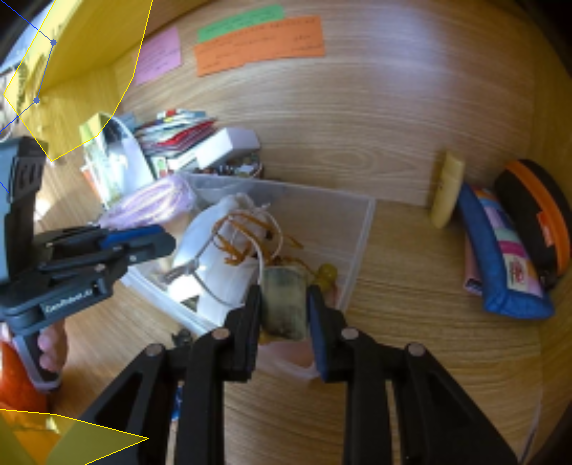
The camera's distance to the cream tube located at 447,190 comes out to 0.212 m.
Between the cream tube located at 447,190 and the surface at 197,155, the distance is 0.344 m.
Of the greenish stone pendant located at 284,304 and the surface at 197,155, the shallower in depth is the greenish stone pendant located at 284,304.
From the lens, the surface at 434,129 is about 0.213 m away.
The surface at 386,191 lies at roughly 0.301 m from the camera.
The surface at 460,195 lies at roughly 0.208 m from the camera.
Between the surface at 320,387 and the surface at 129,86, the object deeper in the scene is the surface at 129,86.
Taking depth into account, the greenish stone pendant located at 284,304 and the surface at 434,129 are 0.284 m apart.
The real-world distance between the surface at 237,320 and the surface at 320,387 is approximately 0.105 m.
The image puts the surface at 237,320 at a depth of 0.087 m.
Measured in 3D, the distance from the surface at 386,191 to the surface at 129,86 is 0.558 m.
